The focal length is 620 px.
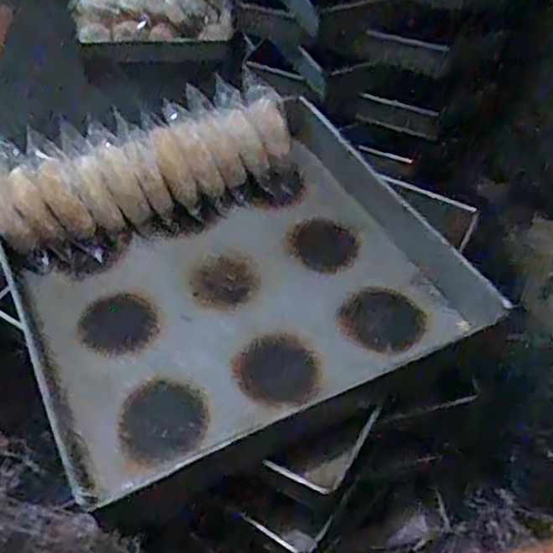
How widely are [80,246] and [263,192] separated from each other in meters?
0.219

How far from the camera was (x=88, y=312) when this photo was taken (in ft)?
2.100

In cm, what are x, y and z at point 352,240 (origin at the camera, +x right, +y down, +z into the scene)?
(8.3, -4.0, 68.9)

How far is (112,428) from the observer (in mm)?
556

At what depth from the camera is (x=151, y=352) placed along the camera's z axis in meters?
0.626

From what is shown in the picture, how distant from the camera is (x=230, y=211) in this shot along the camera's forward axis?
735mm

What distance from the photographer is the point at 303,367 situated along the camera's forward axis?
59.8 cm

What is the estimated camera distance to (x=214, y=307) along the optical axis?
64.8 cm

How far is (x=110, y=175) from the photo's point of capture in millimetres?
670

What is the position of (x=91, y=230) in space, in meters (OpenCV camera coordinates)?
(-0.203, -0.050, 0.681)

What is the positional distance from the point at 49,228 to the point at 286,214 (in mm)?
268

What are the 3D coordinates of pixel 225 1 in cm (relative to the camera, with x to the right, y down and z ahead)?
(-13.7, -73.0, 165.9)

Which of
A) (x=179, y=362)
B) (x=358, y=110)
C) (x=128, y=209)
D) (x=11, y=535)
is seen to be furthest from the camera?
(x=358, y=110)

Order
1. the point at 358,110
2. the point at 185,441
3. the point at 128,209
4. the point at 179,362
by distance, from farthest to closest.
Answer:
1. the point at 358,110
2. the point at 128,209
3. the point at 179,362
4. the point at 185,441

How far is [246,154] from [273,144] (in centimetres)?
3.3

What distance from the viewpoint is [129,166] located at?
26.62 inches

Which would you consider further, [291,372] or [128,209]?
[128,209]

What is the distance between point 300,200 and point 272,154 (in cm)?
6.3

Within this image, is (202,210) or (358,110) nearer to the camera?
(202,210)

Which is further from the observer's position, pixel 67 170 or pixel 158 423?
pixel 67 170

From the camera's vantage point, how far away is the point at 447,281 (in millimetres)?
645

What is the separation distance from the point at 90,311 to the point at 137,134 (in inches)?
8.01
